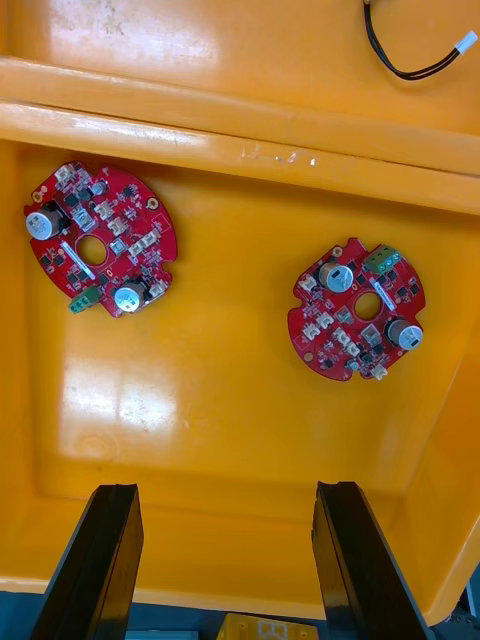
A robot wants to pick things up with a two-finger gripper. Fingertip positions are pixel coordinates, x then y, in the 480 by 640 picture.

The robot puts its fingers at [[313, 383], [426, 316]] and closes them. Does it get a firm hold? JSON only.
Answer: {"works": true}

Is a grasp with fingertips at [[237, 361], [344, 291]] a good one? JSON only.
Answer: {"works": false, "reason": "slips"}

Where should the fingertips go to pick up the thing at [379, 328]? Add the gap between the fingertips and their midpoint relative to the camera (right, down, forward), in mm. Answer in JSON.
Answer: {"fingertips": [[306, 374], [427, 305]], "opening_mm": 90, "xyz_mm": [90, 21, 262]}

